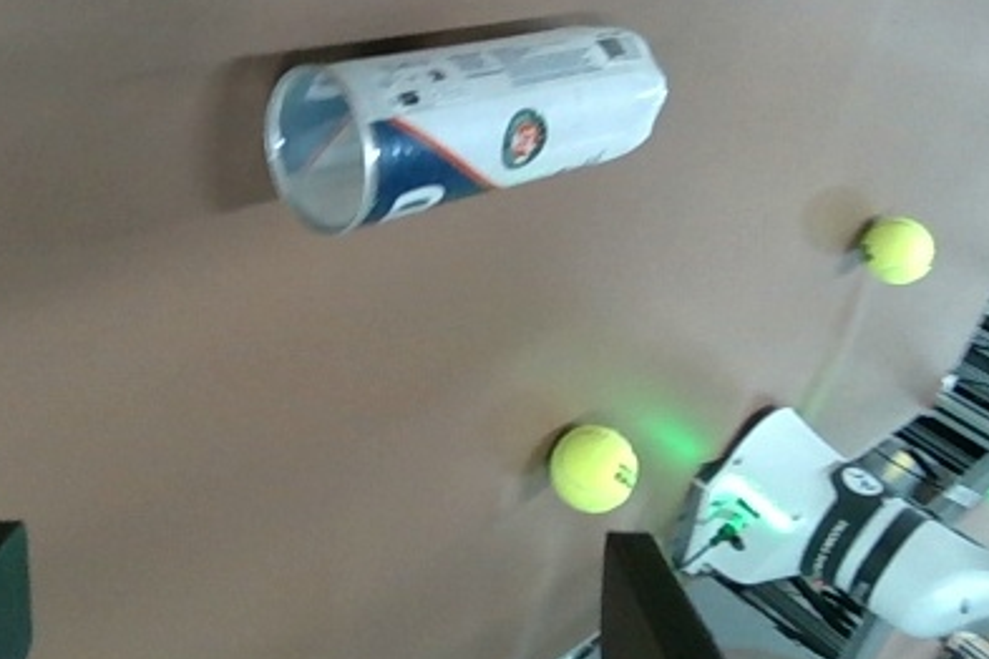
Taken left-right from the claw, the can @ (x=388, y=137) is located 1.4 centimeters right.
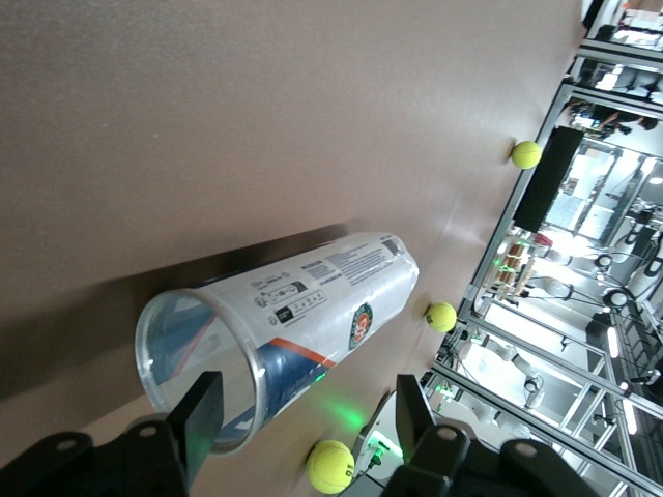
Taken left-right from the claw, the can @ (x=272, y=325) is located 1.8 centimeters left.
